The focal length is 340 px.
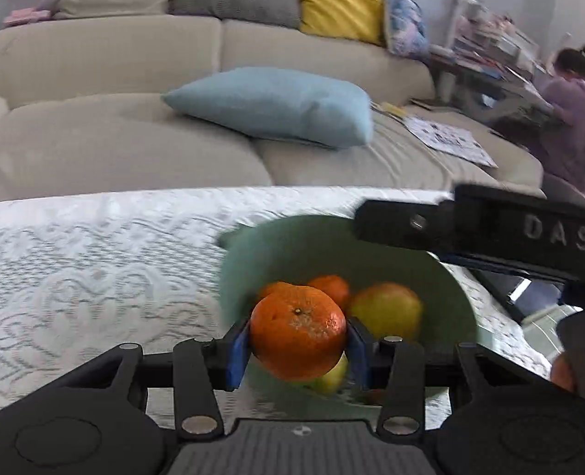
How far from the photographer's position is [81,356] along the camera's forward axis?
8.88 inches

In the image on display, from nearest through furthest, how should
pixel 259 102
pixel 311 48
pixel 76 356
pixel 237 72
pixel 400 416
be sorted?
1. pixel 400 416
2. pixel 76 356
3. pixel 259 102
4. pixel 237 72
5. pixel 311 48

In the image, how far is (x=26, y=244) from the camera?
1.024ft

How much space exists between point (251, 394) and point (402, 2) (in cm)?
154.2

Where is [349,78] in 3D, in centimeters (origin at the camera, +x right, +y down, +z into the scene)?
(22.0, -62.6, 123.5)

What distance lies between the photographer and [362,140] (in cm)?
65.7

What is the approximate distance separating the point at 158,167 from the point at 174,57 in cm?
68.1

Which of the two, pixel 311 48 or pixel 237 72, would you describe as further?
pixel 311 48

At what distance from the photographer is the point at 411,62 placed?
4.312ft

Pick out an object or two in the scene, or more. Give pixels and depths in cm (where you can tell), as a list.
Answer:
- orange mandarin [298, 331]: 12.7 cm
- person [581, 98]
- green bowl [456, 300]: 25.6 cm

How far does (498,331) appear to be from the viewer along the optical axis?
33.7 cm

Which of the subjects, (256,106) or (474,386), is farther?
(256,106)

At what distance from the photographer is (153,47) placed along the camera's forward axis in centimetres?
93.9

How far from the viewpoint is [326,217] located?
12.22 inches

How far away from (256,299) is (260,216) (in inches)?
7.19

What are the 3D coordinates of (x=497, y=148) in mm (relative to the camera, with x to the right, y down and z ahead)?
(707, -312, 1012)

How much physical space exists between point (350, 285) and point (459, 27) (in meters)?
1.780

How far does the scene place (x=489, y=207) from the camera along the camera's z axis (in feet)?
0.254
